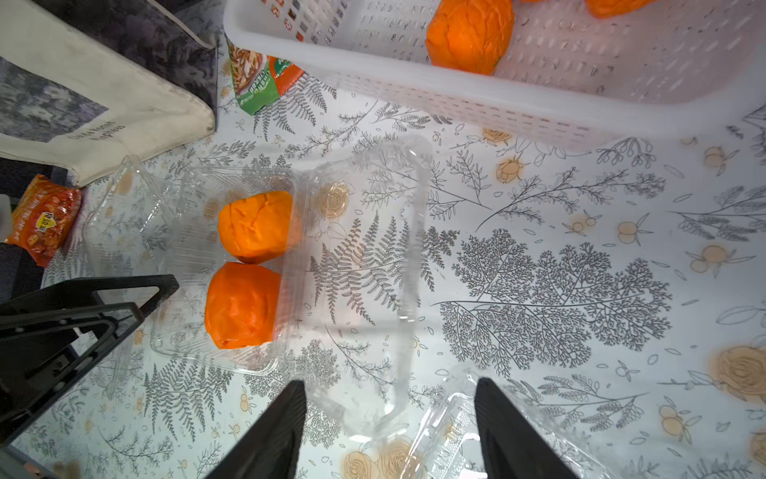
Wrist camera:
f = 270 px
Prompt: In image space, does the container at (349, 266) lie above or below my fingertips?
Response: above

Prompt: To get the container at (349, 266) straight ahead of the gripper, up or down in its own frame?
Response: down

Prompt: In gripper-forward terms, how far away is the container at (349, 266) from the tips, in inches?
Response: around 6.6 in

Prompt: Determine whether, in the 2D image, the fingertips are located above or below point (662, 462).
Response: above

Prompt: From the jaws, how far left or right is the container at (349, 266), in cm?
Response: left by 3.8 cm

